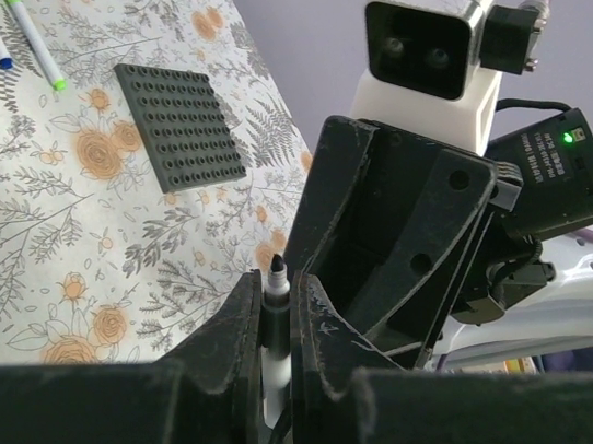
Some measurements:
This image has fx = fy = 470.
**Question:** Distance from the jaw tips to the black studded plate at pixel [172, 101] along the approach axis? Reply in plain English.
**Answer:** Approximately 320 millimetres.

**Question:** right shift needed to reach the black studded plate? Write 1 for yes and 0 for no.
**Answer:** 0

